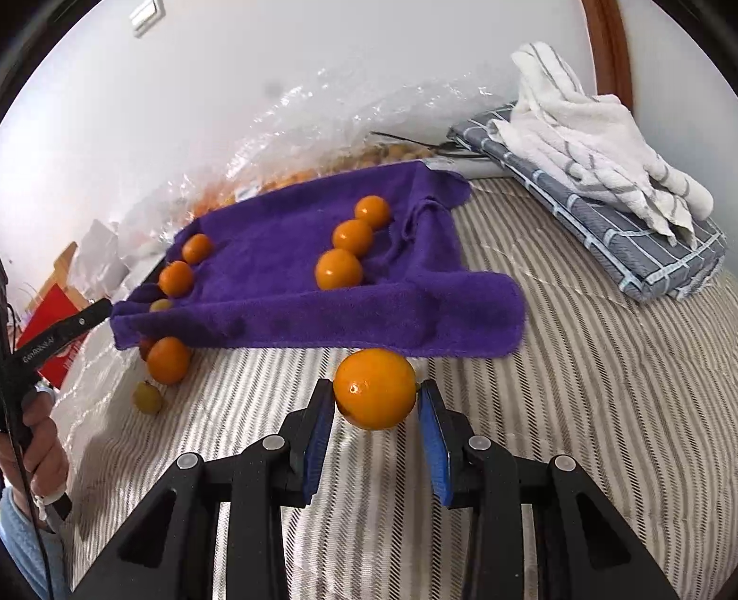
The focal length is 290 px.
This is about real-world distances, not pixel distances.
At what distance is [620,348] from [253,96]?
57.5 cm

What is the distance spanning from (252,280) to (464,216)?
20.3 cm

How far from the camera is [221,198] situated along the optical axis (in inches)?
16.09

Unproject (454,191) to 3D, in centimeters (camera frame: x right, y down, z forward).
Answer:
(8.5, -10.9, 26.8)

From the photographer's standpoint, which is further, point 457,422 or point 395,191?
point 395,191

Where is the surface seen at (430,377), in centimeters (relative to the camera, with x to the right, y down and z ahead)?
(3.2, 4.0, 14.4)

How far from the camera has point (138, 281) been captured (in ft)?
1.273

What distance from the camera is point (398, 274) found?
0.653 feet

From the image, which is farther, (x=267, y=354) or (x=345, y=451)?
(x=267, y=354)

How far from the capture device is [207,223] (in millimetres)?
359

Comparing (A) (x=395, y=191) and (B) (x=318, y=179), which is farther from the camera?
(B) (x=318, y=179)

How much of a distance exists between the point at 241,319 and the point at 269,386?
48mm

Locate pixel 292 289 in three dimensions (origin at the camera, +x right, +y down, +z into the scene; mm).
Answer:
(-60, -8, 223)

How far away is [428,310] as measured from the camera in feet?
0.472

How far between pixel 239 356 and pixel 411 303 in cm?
13.0

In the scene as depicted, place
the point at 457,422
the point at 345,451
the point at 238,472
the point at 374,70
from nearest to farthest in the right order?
the point at 238,472 < the point at 457,422 < the point at 345,451 < the point at 374,70

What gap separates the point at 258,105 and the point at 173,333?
1.342 ft

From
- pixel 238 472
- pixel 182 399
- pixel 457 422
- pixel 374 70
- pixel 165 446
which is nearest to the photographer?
pixel 238 472

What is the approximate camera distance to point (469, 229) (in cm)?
23.4

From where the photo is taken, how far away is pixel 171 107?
0.376 meters

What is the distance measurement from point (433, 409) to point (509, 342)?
0.231 feet

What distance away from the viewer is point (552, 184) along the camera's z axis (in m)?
0.184

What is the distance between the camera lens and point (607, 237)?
0.143 m
